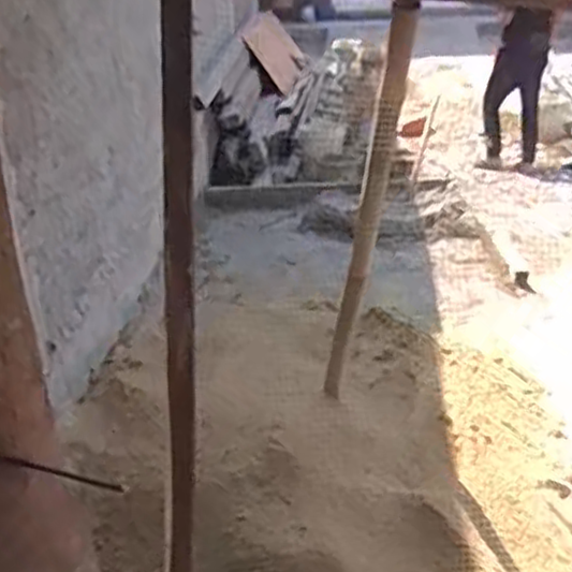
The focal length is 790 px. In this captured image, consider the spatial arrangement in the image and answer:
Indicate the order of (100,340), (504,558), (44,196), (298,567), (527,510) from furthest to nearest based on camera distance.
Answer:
(100,340) → (44,196) → (527,510) → (504,558) → (298,567)

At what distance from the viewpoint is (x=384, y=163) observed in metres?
1.776

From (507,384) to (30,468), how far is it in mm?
2015

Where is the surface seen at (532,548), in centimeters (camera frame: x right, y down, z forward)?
(63.4, 67.5, 198.8)

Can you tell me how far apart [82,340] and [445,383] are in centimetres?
118.4

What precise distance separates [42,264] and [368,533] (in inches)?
49.42

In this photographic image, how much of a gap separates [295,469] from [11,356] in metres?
0.947

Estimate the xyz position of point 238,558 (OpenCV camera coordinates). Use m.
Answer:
(-0.106, 0.613, 1.748)

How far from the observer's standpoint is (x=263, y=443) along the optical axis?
194.3 cm

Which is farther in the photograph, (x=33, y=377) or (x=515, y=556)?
(x=515, y=556)

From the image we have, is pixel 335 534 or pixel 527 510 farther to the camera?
pixel 527 510

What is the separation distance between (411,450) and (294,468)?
419mm

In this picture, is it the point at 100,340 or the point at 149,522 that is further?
the point at 100,340

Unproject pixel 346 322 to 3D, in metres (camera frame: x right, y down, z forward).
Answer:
(0.165, 0.101, 2.171)

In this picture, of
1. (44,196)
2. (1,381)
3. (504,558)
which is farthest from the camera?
(44,196)

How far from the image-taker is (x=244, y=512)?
1836mm

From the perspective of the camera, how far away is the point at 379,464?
205.3 cm

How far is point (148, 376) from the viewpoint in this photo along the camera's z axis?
2658 millimetres

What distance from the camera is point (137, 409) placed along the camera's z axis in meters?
2.431

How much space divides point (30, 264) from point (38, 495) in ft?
4.198

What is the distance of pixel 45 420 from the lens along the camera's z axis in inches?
45.50

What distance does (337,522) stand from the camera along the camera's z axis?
1843 millimetres

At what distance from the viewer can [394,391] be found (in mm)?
2494
